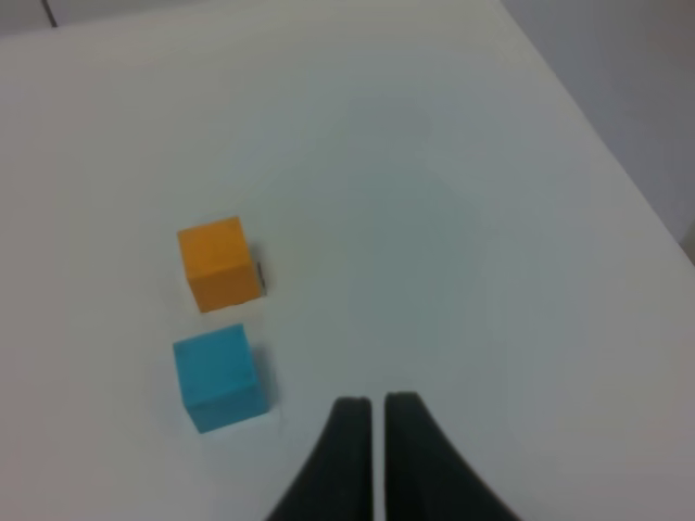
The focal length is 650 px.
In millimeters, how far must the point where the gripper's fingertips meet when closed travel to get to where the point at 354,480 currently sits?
33

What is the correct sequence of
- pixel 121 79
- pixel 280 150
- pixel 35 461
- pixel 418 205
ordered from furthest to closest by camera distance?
pixel 121 79, pixel 280 150, pixel 418 205, pixel 35 461

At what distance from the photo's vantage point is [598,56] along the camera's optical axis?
50.3 centimetres

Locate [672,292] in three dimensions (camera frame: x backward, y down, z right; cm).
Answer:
(-42.0, 1.8, 20.8)

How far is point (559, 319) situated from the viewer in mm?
412

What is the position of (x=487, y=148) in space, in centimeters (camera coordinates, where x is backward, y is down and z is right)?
(-51.1, -9.1, 11.0)

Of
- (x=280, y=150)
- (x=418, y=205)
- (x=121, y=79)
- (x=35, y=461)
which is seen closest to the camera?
(x=35, y=461)

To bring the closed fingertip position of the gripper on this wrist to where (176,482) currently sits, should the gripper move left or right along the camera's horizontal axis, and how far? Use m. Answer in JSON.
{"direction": "left", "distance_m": 0.097}

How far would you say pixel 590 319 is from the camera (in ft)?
1.347

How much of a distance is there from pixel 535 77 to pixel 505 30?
0.072 meters

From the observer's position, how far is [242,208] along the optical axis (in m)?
0.484

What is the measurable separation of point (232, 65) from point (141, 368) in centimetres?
30.9

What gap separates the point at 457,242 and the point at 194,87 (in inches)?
10.99

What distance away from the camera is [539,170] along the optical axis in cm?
49.3

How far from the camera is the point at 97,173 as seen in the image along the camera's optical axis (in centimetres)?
51.3

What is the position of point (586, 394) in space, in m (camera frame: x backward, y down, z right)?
(-0.380, 0.075, 0.139)

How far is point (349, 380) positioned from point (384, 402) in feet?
0.939

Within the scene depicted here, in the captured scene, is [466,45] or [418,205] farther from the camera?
[466,45]

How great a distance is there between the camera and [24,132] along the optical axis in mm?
546

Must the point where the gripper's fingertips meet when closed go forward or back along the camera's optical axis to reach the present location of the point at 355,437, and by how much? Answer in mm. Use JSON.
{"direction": "back", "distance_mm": 22}

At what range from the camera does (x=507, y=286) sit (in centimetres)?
42.9

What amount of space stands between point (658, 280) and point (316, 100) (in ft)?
0.989

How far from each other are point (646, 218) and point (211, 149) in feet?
1.080

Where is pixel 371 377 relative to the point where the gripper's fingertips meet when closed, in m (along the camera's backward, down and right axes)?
(-0.274, 0.037, 0.011)

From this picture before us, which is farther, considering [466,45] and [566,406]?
[466,45]

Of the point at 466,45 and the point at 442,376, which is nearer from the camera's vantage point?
the point at 442,376

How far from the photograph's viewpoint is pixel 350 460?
0.091 m
